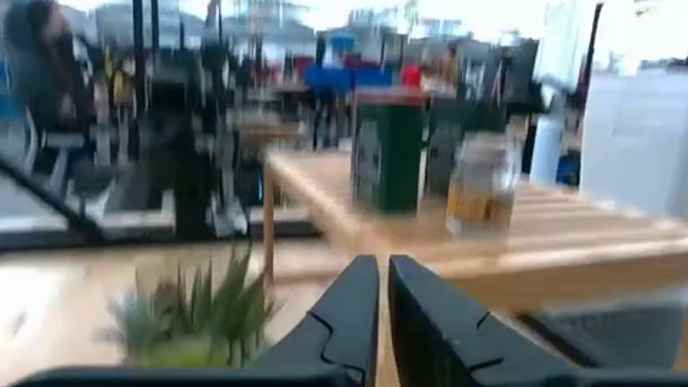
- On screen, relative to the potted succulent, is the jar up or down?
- Up
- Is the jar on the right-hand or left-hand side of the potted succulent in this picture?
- Right
